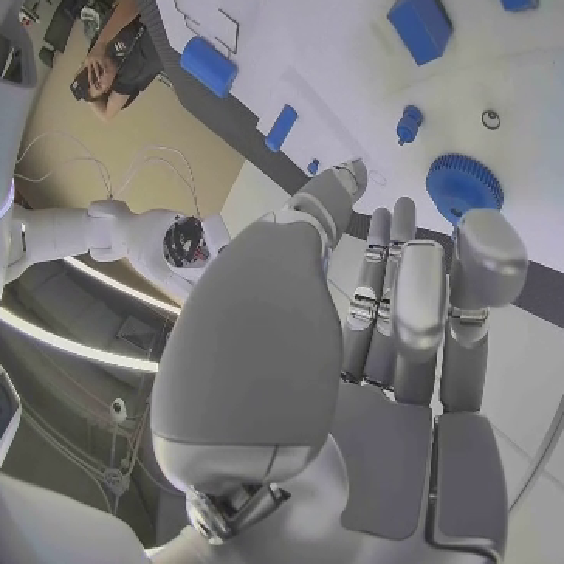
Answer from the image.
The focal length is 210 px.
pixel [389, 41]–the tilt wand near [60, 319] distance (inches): Not in the image
3D distance between pixel [344, 270] and pixel [213, 51] (inches): 51.9
camera-to-pixel [364, 65] distance (inches): 3.6
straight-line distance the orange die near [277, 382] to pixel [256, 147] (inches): Orange die not visible
the blue gear near [460, 186] z distance from camera (inches): 3.7
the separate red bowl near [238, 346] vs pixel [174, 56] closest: Not visible
